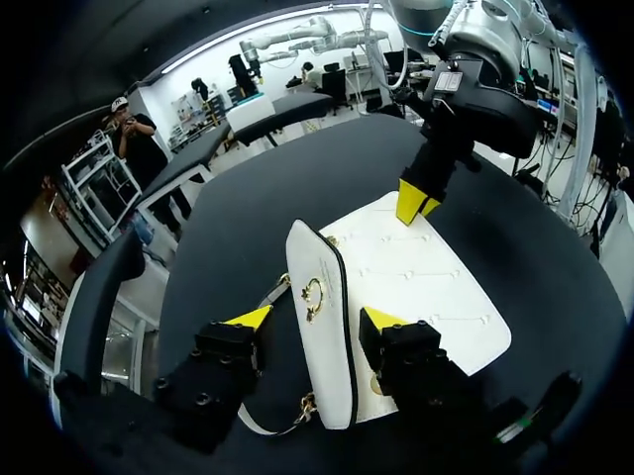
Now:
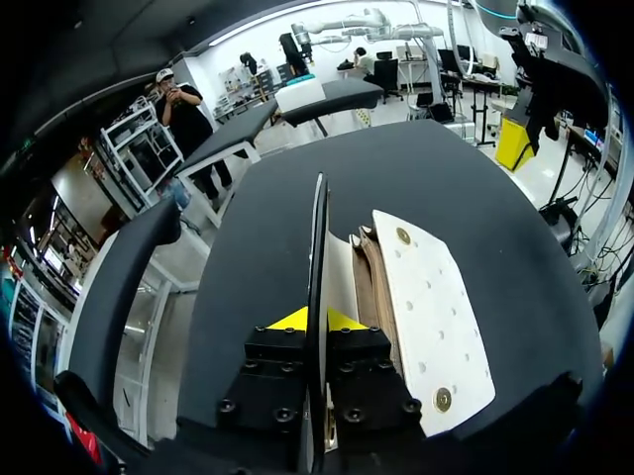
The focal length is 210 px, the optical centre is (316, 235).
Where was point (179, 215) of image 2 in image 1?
[141, 246]
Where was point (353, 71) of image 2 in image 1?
[301, 87]
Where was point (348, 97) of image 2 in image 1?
[297, 109]
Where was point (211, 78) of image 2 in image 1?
[164, 108]
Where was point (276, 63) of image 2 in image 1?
[227, 87]
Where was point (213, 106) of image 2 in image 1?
[167, 136]
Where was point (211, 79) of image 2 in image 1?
[164, 109]
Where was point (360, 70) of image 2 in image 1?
[308, 85]
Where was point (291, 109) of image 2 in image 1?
[243, 127]
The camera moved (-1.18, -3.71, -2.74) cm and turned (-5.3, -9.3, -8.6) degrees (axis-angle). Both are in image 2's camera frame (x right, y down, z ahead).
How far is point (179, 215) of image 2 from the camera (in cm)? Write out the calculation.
Same point in image 1: (141, 246)
Lens distortion: too large to triangulate
Estimated depth: about 94.5 cm
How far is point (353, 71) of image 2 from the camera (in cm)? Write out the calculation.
Same point in image 1: (301, 87)
Lens distortion: too large to triangulate
Estimated depth: about 364.2 cm
